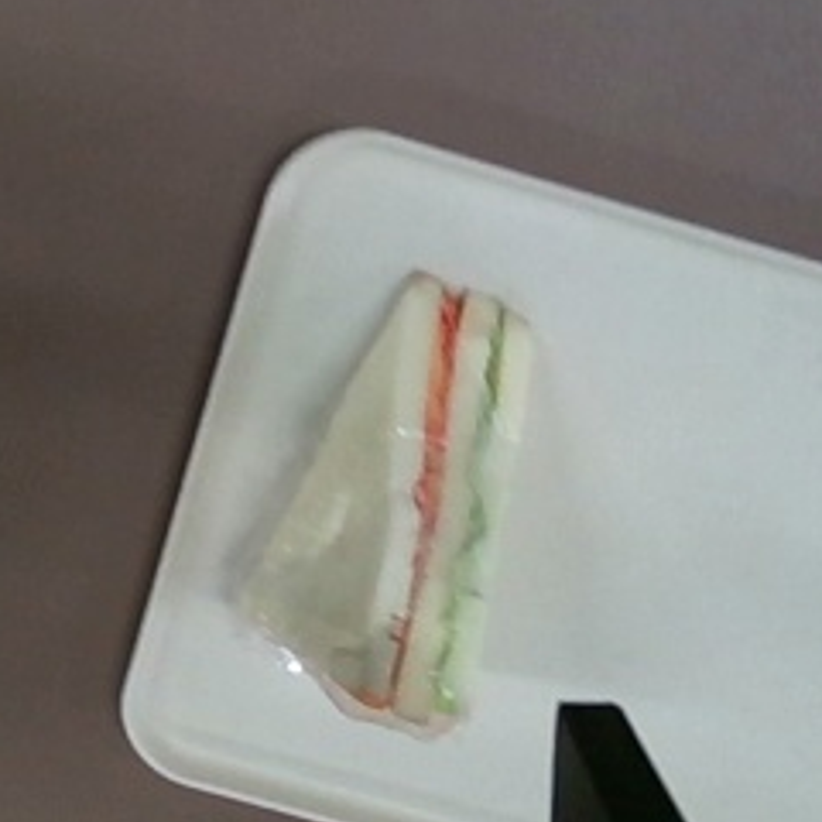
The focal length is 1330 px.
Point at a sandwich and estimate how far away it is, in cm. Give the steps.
Pixel: (402, 498)
Opposite edges: (339, 699), (462, 289)
Apparent size = √((462 − 339)² + (699 − 289)²) = 428 px
True size ≈ 15.8 cm
Depth = focal length × true size / apparent size = 1330 × 15.8 / 428 = 49.1 cm
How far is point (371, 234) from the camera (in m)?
0.467
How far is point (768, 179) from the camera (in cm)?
45.7
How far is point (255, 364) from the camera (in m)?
0.481
